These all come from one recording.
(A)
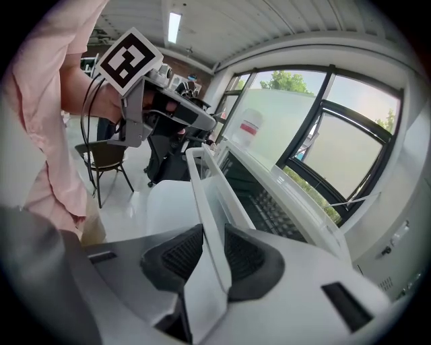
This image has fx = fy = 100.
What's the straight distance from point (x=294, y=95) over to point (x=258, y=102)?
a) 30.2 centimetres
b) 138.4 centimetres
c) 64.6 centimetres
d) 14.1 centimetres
c
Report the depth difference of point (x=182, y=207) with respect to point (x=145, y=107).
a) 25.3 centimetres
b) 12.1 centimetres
a
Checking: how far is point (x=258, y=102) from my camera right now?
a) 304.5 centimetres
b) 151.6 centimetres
b
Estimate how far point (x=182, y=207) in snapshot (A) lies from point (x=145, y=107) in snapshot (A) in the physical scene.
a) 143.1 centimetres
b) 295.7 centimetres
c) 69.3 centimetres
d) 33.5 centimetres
d
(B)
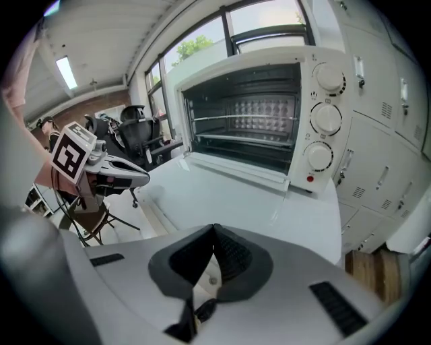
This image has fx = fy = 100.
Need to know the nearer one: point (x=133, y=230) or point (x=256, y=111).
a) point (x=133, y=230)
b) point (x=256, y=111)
b
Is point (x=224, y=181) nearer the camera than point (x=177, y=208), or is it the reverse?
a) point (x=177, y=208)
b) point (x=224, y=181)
a
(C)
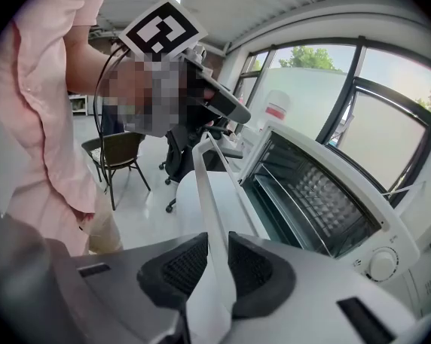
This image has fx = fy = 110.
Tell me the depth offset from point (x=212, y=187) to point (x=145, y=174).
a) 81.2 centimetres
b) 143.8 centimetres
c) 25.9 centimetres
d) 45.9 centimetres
a
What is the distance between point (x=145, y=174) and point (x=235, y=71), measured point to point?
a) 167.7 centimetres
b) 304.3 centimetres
b
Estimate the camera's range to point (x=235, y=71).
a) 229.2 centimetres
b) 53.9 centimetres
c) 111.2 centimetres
a
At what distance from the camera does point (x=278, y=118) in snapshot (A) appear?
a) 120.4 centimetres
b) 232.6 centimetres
a
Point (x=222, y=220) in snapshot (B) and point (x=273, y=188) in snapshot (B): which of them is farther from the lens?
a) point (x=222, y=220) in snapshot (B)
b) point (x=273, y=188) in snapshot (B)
b
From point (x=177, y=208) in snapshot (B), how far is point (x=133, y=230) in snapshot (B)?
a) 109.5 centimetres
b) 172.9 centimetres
a
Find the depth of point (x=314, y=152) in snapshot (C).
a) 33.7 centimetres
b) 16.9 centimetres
b
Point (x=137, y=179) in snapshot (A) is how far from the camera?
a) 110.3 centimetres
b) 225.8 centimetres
a
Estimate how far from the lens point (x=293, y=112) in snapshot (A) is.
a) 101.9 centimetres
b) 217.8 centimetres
a
